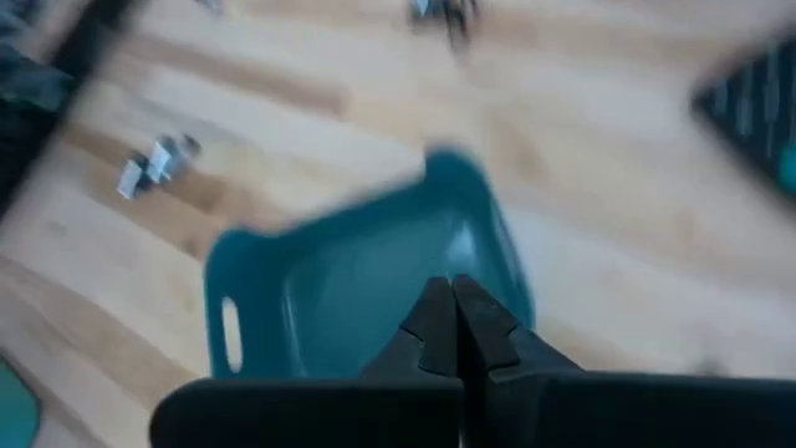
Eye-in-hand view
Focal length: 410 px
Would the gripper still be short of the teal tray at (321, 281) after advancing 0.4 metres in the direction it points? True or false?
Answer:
False.
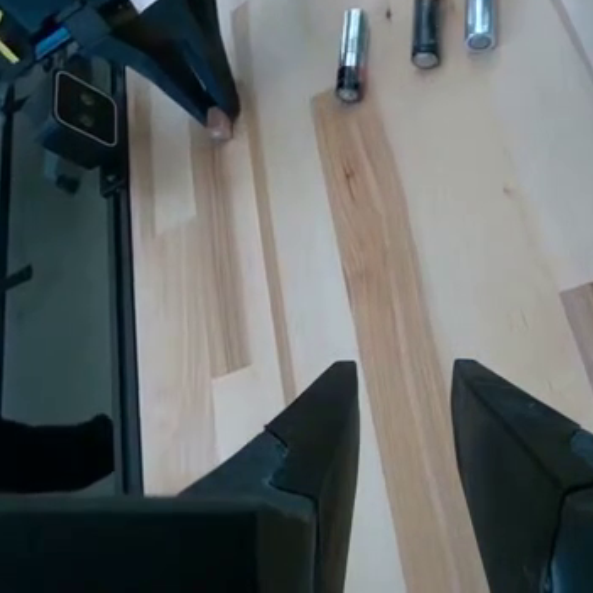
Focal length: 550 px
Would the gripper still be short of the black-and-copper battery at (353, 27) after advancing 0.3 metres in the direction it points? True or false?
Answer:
False.
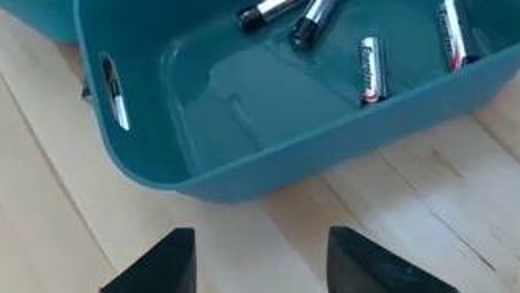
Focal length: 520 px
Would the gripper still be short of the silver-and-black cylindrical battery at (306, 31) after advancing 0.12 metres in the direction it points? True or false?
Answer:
True.
